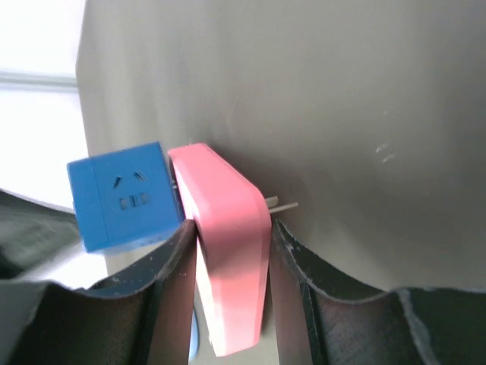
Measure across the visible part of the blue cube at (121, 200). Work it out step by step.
Physical size ≈ 5.8 cm
Endpoints: (75, 212), (172, 188)
Size in the image = sqrt((172 - 75)^2 + (212 - 188)^2) = 100 px
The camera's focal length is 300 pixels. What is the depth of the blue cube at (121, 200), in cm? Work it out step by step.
Distance from the camera = focal length * physical size / size in the image = 300 * 5.8 / 100 = 17.4 cm
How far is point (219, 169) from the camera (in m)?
0.160
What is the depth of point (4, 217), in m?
0.201
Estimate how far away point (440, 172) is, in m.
0.107
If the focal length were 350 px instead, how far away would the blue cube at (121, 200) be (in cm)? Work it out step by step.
Distance from the camera = focal length * physical size / size in the image = 350 * 5.8 / 100 = 20.3 cm
